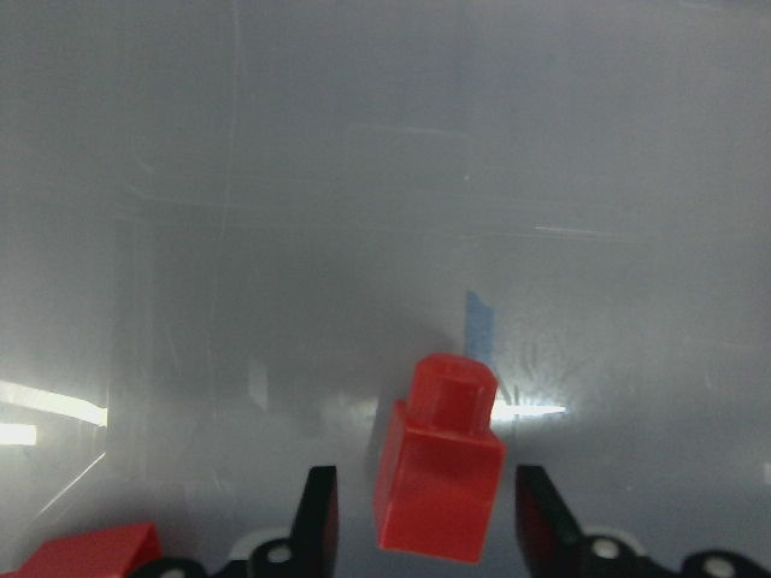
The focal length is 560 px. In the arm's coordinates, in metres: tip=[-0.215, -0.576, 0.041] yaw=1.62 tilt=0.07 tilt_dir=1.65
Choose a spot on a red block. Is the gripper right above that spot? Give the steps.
Red block: at (442, 454)
Spot straight below the gripper: (430, 486)
Offset right in the picture ≈ 0.003 m
Offset up in the picture ≈ 0.009 m
Picture right, in the arm's axes = (cos(yaw), sin(yaw)) = (cos(1.62), sin(1.62)) = (-0.049, 0.999)
Picture up, in the arm's axes = (-sin(yaw), cos(yaw)) = (-0.999, -0.049)
Move = offset right * picture right + offset up * picture up = 0.003 * (-0.049, 0.999) + 0.009 * (-0.999, -0.049) = (-0.009, 0.003) m
New position = tip + move = (-0.215, -0.576) + (-0.009, 0.003) = (-0.224, -0.573) m
Distance to move = sqrt((-0.009)^2 + 0.003^2) = 0.009 m
Lined up (within 0.02 m)? 0.009 < 0.02, so yes
